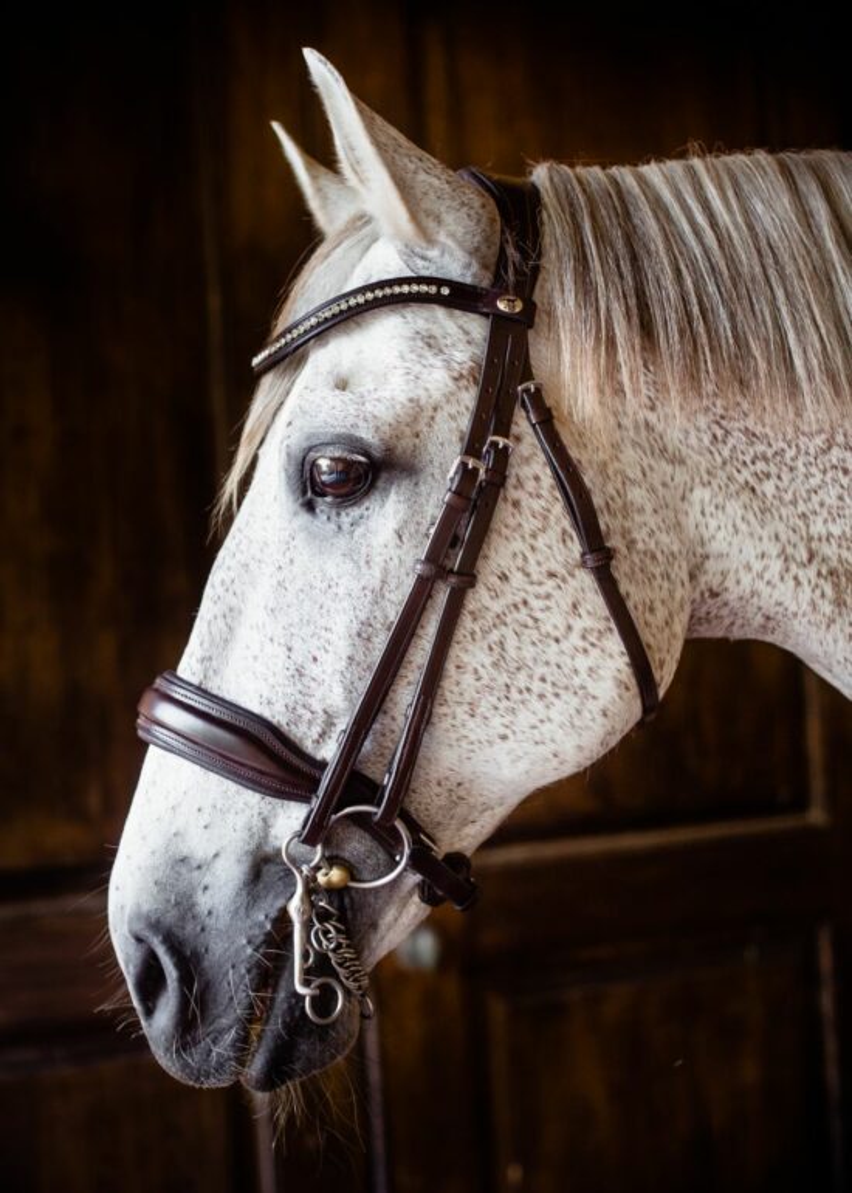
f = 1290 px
**Question:** What's the as-the-crow-flies distance from the bit ring at (398, 856) to the crystal browband at (388, 299)?
**Answer:** Approximately 404 mm.

**Question:** What's the as-the-crow-flies distance from the surface at (499, 790) to the leather strap at (436, 555)?
**Answer:** Approximately 194 mm.

**Question:** What's the as-the-crow-flies distance from the surface at (542, 412) to the surface at (767, 312)?
**Answer:** Approximately 188 mm.

